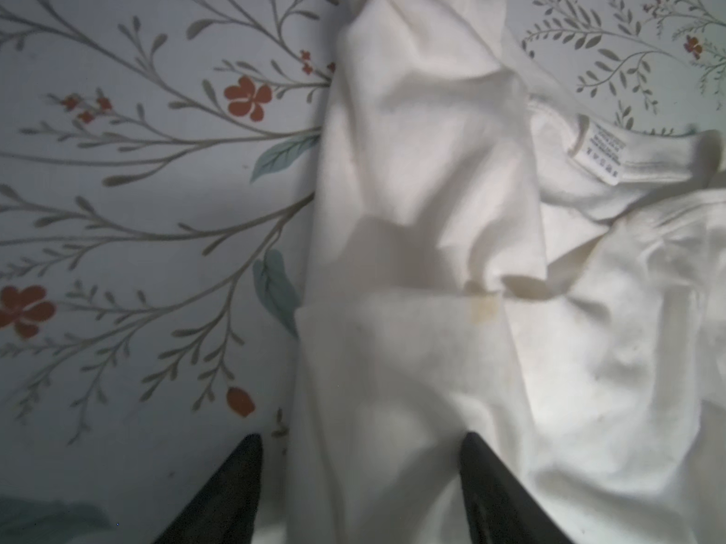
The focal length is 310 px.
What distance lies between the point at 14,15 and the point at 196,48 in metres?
0.050

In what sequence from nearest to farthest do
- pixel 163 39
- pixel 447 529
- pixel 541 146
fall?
pixel 447 529, pixel 163 39, pixel 541 146

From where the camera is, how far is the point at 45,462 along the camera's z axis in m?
0.083

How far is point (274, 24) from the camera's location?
0.116 meters

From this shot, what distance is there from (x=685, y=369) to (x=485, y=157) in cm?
12.6

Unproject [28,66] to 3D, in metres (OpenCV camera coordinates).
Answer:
(-0.101, -0.058, 0.093)

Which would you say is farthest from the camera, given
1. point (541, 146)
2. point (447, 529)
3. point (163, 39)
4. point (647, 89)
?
point (647, 89)

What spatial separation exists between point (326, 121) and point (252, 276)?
0.185 ft

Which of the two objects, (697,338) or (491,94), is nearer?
(491,94)

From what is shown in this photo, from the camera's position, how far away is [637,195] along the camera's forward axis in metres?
0.159

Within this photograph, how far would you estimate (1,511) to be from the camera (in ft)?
0.262

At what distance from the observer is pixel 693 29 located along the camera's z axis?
0.191 m

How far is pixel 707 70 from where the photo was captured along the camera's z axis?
0.190 meters

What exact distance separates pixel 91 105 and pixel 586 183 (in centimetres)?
19.9

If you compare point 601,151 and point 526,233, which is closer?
point 526,233

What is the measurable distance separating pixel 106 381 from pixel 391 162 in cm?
10.5

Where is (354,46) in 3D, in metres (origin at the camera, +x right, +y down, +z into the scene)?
(-0.003, -0.069, 0.103)

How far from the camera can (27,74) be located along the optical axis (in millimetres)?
93

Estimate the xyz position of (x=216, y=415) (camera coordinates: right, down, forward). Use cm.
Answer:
(-4.6, 4.2, 9.6)

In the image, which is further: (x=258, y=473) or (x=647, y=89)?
(x=647, y=89)

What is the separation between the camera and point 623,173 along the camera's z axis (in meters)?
0.159

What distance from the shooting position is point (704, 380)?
0.144 meters

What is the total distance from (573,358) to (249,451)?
107mm
